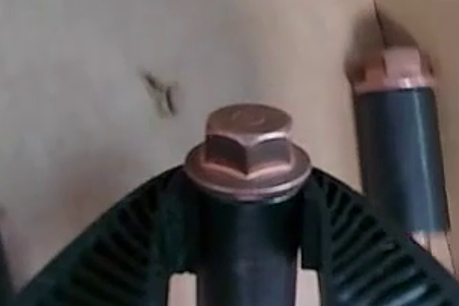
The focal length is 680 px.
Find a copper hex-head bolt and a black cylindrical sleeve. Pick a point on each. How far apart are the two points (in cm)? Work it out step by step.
Copper hex-head bolt: pixel (246, 150), depth ≈ 11.0 cm
Black cylindrical sleeve: pixel (246, 265), depth ≈ 11.3 cm
Gap across the image ≈ 1.9 cm
Depth gap = 11.3 - 11.0 = 0.3 cm
Total distance = sqrt(gap across the image^2 + depth gap^2) = sqrt(1.9^2 + 0.3^2) = 1.9 cm
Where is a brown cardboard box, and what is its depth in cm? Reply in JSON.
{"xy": [453, 0], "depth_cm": 16.6}
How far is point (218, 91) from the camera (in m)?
0.157
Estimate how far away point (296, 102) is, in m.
0.168
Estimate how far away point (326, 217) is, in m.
0.110
